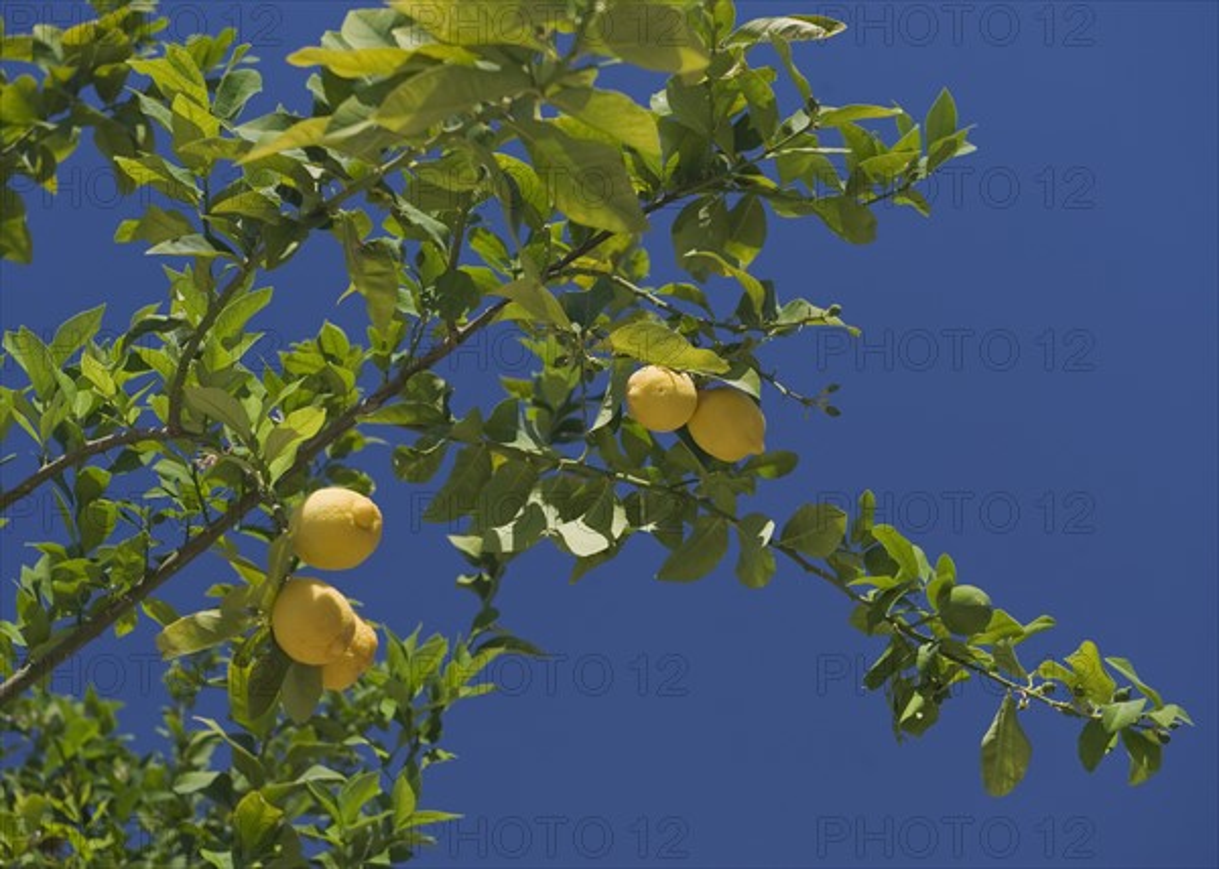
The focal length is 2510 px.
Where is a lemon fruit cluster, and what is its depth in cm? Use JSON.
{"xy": [319, 602], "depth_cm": 197.6}
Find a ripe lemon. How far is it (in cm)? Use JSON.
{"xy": [336, 528], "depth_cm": 197.9}
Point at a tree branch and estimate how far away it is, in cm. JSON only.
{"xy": [200, 338], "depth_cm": 205.9}
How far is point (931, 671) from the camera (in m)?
2.23
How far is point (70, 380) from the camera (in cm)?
234.6
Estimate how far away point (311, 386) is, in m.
2.52
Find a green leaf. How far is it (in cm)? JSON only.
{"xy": [445, 96], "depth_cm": 162.3}
